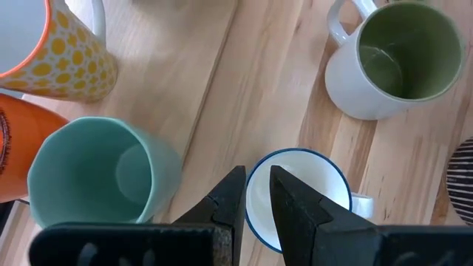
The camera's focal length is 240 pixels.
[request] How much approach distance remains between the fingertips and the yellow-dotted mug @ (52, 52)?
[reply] 8.1 centimetres
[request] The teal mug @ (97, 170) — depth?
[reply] 21.5 centimetres
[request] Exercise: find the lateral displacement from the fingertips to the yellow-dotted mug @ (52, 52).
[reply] 14.3 centimetres to the left
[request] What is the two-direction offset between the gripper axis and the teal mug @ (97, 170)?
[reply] 13.8 centimetres to the left, 4.8 centimetres down
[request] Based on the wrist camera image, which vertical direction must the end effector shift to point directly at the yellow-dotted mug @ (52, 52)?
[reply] up
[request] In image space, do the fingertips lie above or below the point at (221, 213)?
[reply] above
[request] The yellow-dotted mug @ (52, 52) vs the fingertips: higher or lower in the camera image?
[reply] higher
